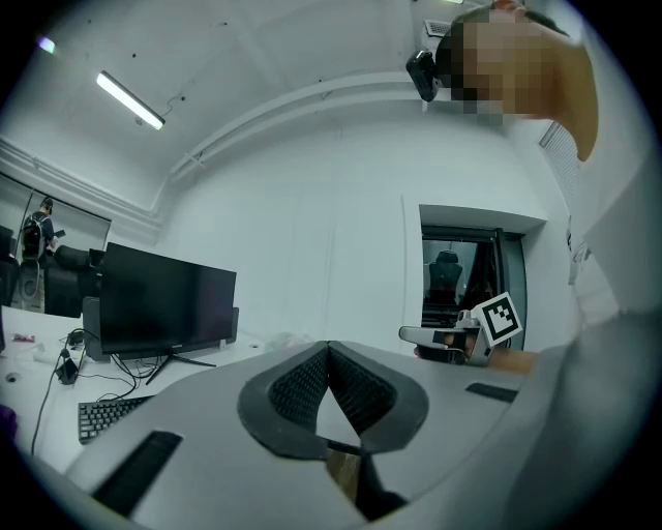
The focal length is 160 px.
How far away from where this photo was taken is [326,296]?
3.352 ft

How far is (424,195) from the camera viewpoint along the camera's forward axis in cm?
92.2

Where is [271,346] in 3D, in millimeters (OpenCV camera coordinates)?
(-319, 450, 775)

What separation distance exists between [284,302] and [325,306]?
31.7cm

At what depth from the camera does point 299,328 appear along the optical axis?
3.396 feet

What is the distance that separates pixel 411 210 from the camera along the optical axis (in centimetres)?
93.2

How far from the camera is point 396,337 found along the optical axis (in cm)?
83.3

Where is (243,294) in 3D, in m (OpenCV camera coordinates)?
(-0.752, 0.261, 1.256)

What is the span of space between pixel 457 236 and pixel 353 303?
103.3 centimetres

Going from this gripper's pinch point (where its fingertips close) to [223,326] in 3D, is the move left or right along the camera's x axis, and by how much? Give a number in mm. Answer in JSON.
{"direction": "left", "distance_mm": 562}

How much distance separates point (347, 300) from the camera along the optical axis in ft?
3.196

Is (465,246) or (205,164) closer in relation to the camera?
(465,246)

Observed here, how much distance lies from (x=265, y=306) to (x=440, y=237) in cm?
151.5

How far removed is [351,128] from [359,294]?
161.8 cm

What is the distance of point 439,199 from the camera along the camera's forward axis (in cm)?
88.7

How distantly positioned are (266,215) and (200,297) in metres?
0.977

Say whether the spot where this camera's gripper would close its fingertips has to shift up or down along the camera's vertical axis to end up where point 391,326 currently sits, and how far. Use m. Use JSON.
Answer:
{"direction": "down", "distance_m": 0.315}

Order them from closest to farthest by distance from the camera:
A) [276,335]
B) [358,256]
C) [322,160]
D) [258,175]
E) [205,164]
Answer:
[276,335], [358,256], [322,160], [258,175], [205,164]

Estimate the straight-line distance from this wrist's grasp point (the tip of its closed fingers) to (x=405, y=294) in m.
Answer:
0.870

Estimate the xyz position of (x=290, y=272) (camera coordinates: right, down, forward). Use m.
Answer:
(-0.294, 0.060, 1.145)

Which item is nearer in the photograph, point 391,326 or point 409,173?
point 391,326

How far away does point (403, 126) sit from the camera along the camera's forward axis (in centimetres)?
112.5

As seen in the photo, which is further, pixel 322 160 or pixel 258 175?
pixel 258 175

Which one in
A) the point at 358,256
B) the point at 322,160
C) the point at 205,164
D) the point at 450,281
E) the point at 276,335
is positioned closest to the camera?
the point at 276,335

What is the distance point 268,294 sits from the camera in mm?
1171

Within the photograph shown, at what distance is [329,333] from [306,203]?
3.318 feet

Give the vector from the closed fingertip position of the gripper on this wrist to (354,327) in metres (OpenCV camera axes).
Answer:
(0.146, 0.338, 0.814)
